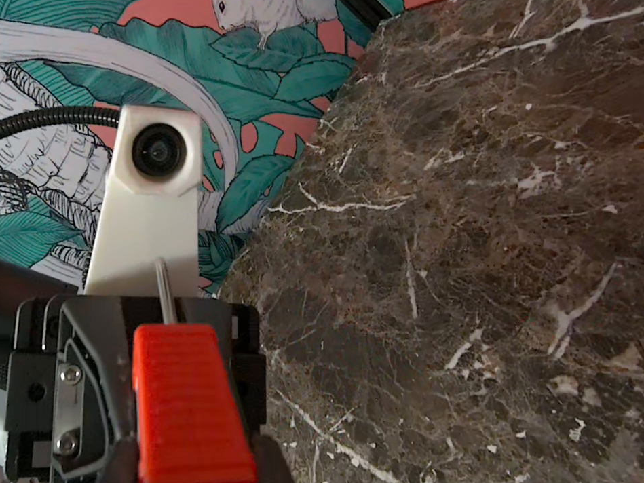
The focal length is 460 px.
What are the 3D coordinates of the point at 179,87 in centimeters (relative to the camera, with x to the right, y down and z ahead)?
(-22.7, -23.0, 68.9)

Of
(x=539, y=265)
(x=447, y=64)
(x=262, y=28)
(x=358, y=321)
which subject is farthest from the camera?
(x=262, y=28)

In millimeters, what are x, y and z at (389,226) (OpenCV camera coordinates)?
(64, -17, 533)

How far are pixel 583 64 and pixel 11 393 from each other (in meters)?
0.50

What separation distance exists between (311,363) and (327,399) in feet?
0.15

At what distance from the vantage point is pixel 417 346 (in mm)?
437

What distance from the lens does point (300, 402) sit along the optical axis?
49.3 centimetres

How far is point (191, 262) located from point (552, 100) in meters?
0.40

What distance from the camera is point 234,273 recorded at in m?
0.72

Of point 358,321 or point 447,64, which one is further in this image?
point 447,64

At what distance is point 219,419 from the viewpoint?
0.285ft

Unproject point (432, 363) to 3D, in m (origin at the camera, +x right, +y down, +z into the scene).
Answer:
(0.080, 0.090, 0.418)

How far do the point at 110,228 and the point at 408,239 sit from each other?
1.215ft

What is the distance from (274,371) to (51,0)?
0.57m

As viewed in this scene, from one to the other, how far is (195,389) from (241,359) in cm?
10.8

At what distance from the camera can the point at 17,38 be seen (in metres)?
0.55

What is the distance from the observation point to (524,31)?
540 mm

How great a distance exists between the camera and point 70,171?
0.62m

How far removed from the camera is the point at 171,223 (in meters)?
0.18

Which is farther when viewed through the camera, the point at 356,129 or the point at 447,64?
the point at 356,129

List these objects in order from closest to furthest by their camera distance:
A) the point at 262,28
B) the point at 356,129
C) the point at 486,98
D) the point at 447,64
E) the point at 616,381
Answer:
the point at 616,381 → the point at 486,98 → the point at 447,64 → the point at 356,129 → the point at 262,28

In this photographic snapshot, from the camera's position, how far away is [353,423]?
1.442ft

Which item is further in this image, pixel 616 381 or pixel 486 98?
pixel 486 98
